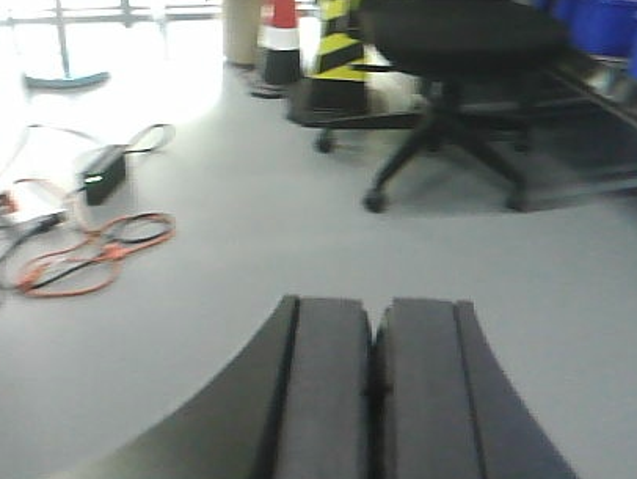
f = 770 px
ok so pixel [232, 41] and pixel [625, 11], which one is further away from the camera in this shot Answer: Pixel [232, 41] lies farther out.
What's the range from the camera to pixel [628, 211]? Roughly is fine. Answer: It's roughly 2.1 metres from the lens.
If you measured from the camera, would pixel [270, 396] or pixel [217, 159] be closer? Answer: Pixel [270, 396], it seems.
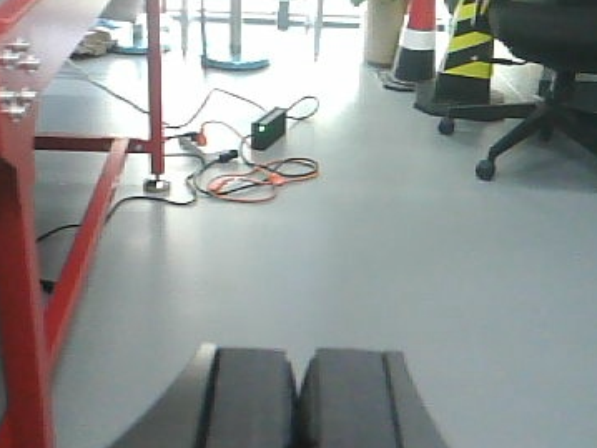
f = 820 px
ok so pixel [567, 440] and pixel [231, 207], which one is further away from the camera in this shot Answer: Pixel [231, 207] lies farther out.
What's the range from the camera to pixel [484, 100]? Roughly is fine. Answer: It's roughly 3.0 metres from the lens.
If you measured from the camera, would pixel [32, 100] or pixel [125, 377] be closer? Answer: Pixel [32, 100], it seems.
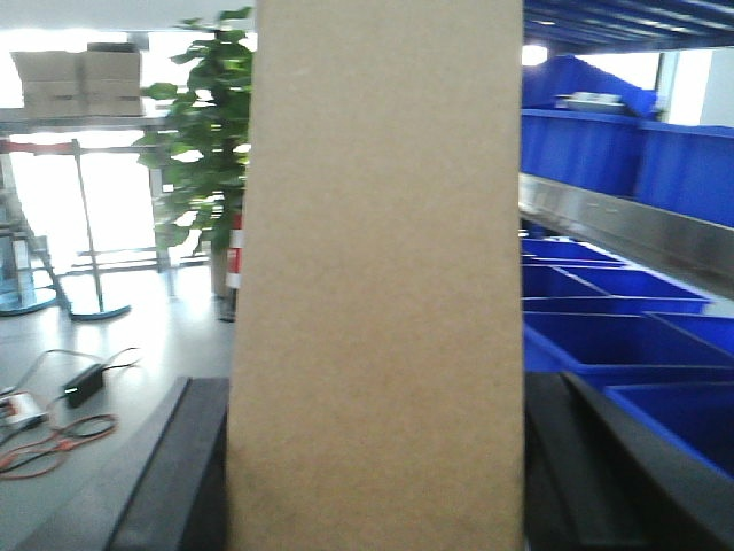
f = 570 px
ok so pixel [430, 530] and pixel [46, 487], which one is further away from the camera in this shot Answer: Pixel [46, 487] lies farther out.
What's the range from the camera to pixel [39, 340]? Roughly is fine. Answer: It's roughly 2.9 metres from the lens.
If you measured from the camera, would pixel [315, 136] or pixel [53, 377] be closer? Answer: Pixel [315, 136], it seems.
